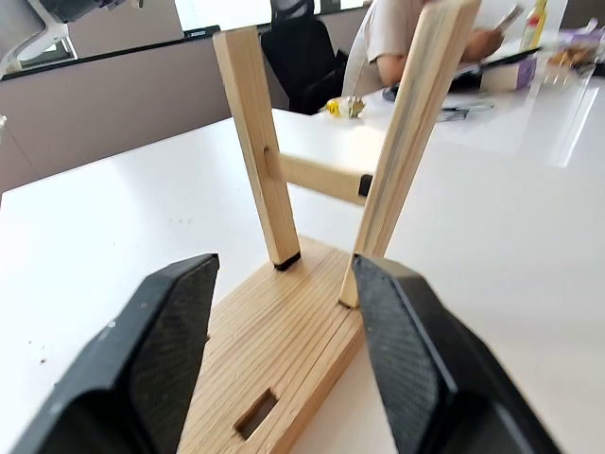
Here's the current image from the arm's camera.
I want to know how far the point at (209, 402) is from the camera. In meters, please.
0.206 metres

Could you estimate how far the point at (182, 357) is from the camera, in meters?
0.072 metres

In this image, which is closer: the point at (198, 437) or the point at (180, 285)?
the point at (180, 285)

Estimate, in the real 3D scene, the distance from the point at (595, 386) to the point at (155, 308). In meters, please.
0.270 metres

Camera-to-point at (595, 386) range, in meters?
0.184 metres

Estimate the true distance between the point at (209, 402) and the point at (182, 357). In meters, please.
0.162 metres

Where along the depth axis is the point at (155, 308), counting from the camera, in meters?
0.064 metres

